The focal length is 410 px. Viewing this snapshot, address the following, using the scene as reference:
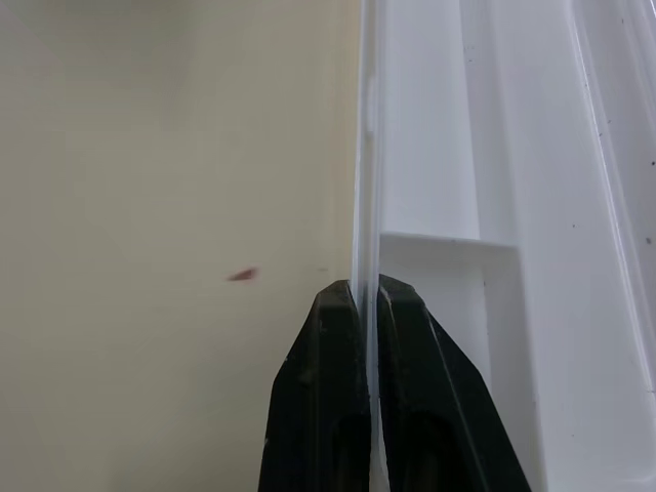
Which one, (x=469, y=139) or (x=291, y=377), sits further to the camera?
(x=469, y=139)

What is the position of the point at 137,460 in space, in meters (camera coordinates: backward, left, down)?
(-0.088, 0.041, 0.047)

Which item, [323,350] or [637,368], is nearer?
[323,350]

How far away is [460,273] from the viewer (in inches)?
4.30

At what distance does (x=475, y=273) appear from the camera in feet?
0.360

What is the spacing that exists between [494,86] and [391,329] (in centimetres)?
10.3

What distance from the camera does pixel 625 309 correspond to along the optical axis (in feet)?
0.368

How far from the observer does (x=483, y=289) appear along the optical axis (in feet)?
0.357

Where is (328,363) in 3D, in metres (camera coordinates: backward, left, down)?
(-0.062, -0.001, 0.018)

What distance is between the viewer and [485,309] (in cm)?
10.7

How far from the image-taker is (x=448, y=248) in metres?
0.111

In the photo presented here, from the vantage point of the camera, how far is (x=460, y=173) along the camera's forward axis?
120 millimetres

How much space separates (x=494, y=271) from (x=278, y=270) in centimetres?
5.9

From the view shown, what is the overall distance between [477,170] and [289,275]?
65mm

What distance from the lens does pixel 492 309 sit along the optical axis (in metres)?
0.108

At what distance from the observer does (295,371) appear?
0.208 feet

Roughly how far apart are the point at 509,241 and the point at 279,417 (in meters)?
0.084

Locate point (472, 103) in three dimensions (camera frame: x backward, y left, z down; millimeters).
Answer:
(-130, -48, -47)

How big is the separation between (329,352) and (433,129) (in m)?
0.087

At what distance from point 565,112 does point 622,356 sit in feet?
0.257

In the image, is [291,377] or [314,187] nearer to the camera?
[291,377]
